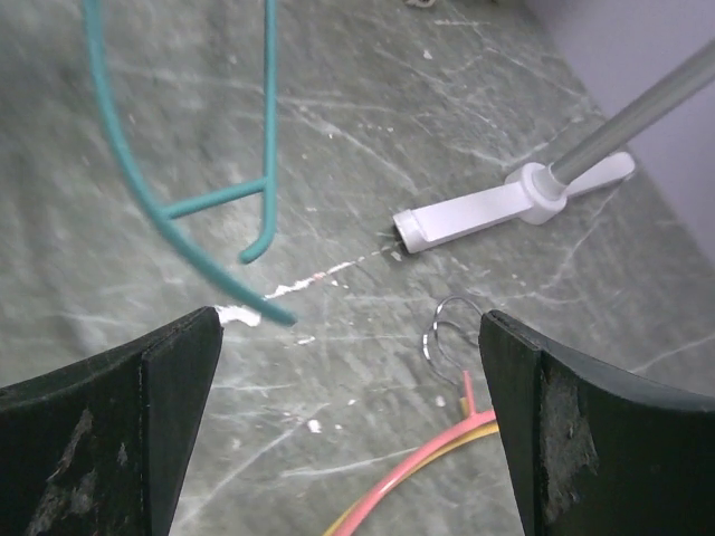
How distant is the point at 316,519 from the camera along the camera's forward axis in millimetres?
244

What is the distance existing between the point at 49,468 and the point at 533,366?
95 mm

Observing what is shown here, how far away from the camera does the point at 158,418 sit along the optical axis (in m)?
0.106

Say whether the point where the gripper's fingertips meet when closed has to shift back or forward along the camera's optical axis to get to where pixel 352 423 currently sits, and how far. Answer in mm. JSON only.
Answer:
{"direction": "forward", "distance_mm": 126}

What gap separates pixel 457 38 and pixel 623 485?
546mm

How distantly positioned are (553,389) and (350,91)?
362mm

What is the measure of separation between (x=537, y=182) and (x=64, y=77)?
0.385 meters

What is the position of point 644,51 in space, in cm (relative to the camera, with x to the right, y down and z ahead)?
(35.5, -27.2, 55.5)

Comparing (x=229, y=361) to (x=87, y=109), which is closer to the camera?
(x=229, y=361)

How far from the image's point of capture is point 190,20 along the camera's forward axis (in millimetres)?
349

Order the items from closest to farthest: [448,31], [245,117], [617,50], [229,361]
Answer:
[229,361], [245,117], [448,31], [617,50]

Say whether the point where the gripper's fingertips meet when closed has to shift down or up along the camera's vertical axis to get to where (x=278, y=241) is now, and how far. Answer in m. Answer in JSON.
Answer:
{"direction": "up", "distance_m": 0.033}

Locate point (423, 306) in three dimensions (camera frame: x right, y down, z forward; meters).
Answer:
(0.044, 0.032, 0.336)

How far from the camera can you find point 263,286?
286mm

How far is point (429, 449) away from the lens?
268mm

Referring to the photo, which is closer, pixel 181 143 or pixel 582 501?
pixel 582 501

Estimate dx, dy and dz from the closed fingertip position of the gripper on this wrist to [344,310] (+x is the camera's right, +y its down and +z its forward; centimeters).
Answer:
(-1.2, 1.5, 15.6)

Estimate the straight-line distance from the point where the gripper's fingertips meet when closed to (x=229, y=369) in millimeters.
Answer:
139

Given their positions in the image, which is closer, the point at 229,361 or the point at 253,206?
the point at 229,361

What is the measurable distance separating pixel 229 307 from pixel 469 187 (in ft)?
0.835

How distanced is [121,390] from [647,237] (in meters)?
0.590

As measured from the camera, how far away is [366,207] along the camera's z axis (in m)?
0.351

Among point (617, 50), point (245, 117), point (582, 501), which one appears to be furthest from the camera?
point (617, 50)

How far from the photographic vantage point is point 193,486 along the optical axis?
225 mm

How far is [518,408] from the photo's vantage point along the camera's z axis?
11.1cm

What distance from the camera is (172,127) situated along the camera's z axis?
11.95 inches

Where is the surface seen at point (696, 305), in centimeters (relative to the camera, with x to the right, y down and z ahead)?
(39.1, 4.8, 51.3)
